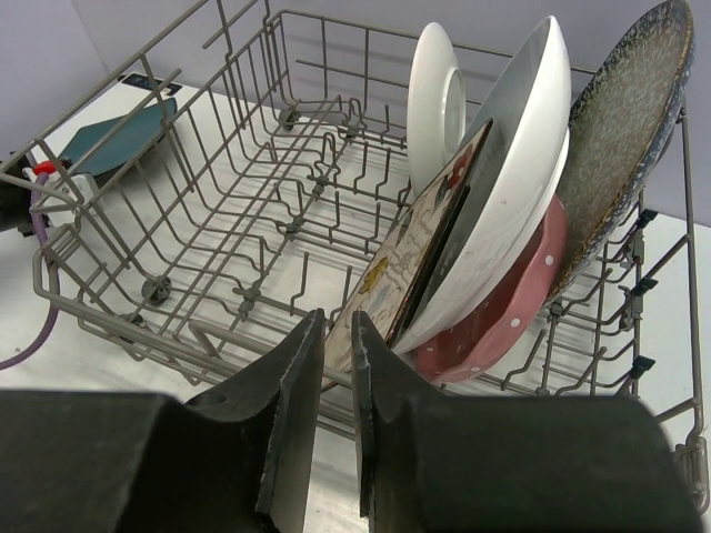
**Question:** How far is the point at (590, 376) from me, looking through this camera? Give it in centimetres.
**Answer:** About 43.0 centimetres.

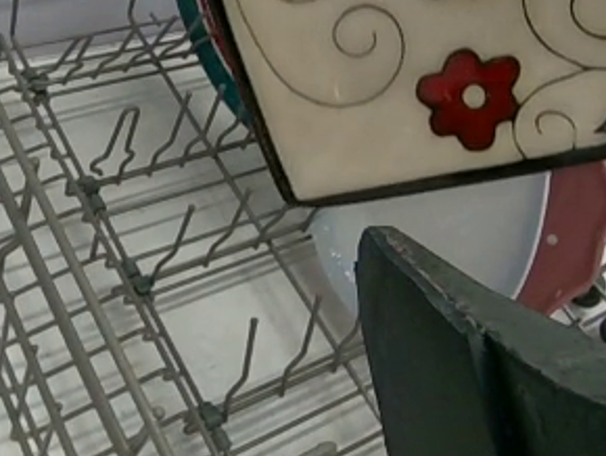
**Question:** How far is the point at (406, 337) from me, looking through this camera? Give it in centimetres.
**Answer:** About 12.2 centimetres.

